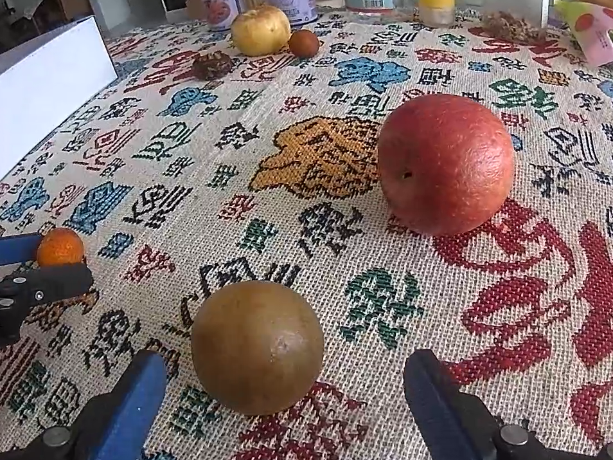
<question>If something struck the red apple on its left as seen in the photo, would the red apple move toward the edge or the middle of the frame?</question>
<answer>the edge</answer>
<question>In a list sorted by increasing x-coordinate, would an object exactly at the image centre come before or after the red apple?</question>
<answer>before</answer>
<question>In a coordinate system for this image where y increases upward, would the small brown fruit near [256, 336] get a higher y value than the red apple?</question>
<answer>no</answer>
